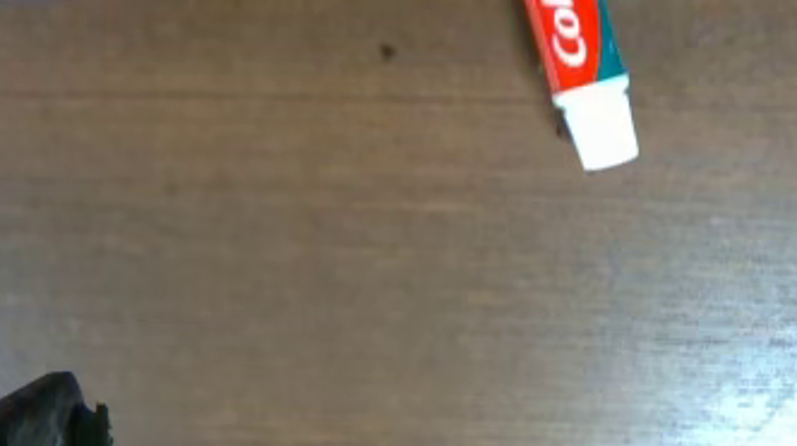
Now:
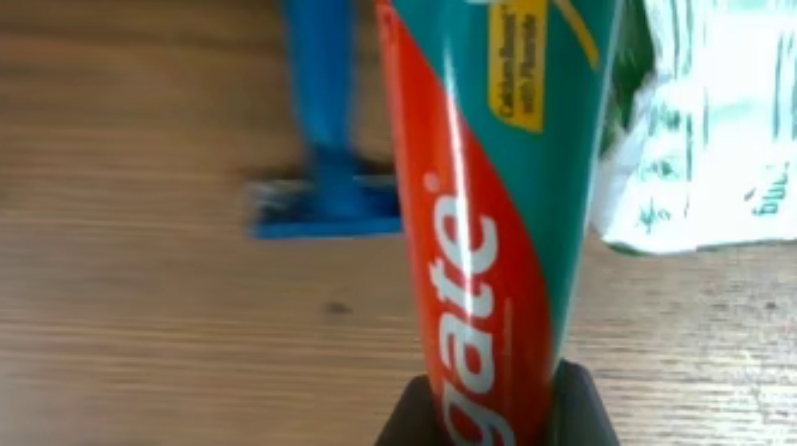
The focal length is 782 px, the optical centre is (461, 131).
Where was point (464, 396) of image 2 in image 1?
moved
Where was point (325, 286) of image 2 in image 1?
[378, 33]
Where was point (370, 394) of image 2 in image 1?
[413, 128]
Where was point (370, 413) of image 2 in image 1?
[413, 146]
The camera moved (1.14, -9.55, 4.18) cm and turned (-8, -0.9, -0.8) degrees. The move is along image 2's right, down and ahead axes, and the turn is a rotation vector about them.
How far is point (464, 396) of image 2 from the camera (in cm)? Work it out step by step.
Same point in image 1: it moved, so can't triangulate
Estimated depth ≈ 7.3 cm
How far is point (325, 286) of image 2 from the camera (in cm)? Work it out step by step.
Same point in image 1: (378, 33)
Lens distortion: small
Corrected for the turn = (378, 33) rotated by (8, 0.9, 0.8) degrees = (390, -81)
Shift in y = -81 - 286 = -367 px
Pixels from centre = -81 - 131 = -212 px
Depth = (focal length × move down - pixels from centre × move ahead) / shift = (782 × (-9.55) - (-212) × 4.18) / (-367) = (-7468.1 - (-886.16)) / (-367) = -6581.94 / (-367) = 17.9 cm
